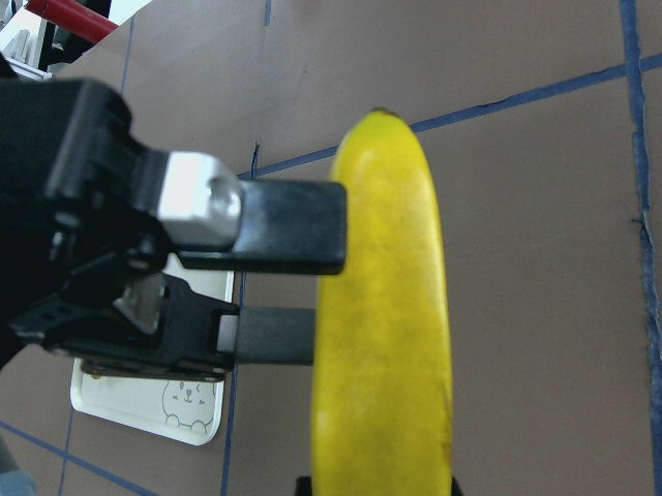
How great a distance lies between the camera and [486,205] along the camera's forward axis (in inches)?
15.02

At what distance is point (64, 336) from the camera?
150mm

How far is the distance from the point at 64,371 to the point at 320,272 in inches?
34.16

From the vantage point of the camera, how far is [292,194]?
0.363ft

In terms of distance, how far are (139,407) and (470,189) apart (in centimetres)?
52.2

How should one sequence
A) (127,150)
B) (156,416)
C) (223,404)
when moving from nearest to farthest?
(127,150), (223,404), (156,416)

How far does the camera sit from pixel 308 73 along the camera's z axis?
0.553m

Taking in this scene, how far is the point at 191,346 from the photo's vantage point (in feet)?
0.624

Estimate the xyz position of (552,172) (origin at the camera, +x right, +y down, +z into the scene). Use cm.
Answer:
(16.3, -5.5, 35.3)

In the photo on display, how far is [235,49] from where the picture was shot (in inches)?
26.16

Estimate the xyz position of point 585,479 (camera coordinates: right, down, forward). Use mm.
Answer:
(161, 148, 302)

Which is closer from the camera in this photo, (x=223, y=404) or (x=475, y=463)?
(x=475, y=463)

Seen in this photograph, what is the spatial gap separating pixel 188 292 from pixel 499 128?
0.294 meters

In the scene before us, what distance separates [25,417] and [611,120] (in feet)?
3.386

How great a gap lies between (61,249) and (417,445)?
9.3cm

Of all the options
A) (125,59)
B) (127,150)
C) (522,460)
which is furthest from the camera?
(125,59)

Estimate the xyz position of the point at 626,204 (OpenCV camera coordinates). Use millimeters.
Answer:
(196, -28, 318)

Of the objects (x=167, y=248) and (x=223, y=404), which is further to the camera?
(x=223, y=404)

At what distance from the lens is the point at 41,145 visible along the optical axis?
9.0 cm

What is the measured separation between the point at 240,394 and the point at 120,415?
0.255 m

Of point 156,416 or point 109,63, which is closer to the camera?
point 156,416

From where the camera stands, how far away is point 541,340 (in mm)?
336

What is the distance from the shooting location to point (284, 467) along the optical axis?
0.464m
